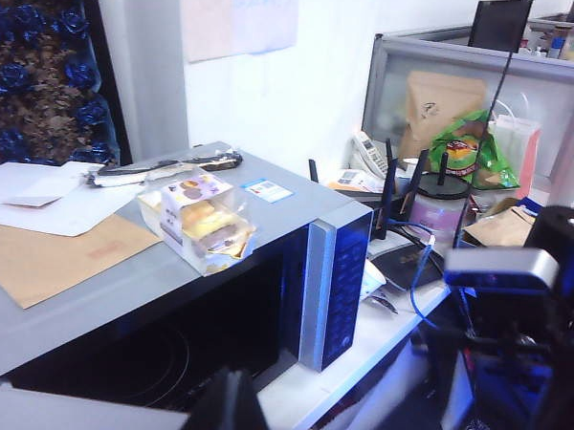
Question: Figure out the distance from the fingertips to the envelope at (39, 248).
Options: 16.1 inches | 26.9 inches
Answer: 16.1 inches

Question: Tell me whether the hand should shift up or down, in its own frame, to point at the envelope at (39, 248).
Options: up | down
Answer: down

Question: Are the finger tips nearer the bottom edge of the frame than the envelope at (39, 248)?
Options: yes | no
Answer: yes

